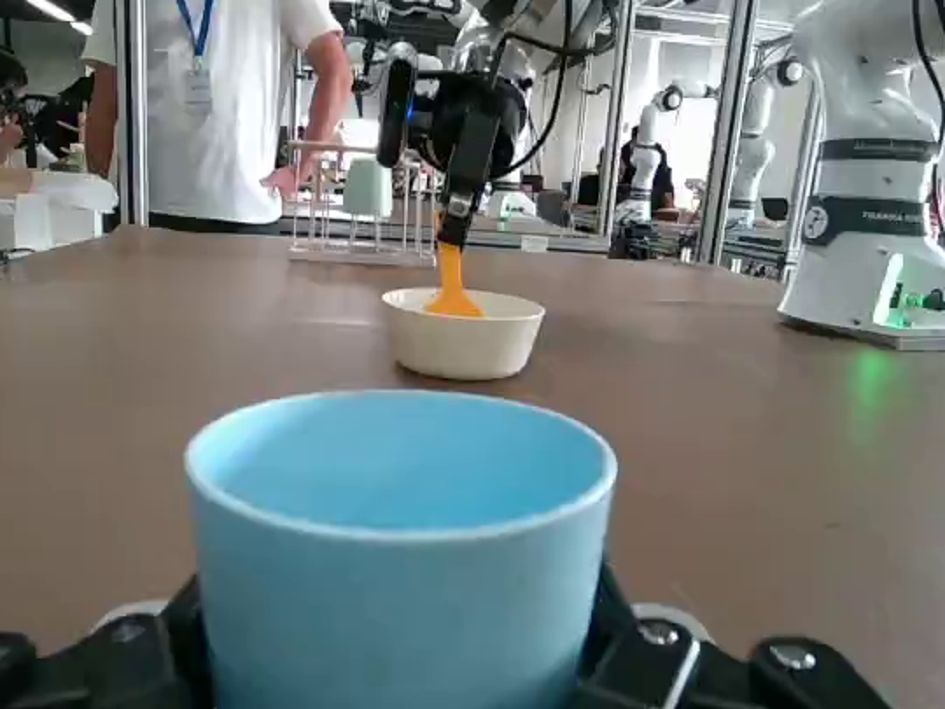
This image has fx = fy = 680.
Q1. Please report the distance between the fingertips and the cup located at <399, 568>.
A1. Around 7cm.

